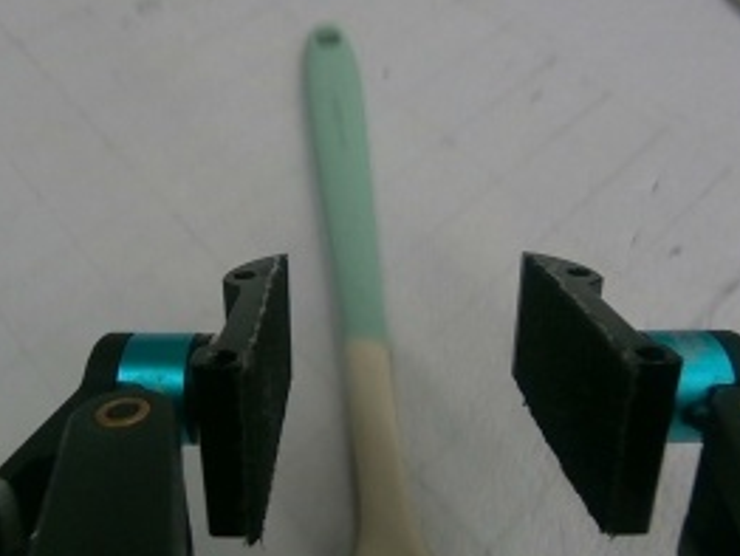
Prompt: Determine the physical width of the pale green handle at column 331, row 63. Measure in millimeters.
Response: roughly 14 mm

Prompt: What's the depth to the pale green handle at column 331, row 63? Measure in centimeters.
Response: roughly 18.6 cm

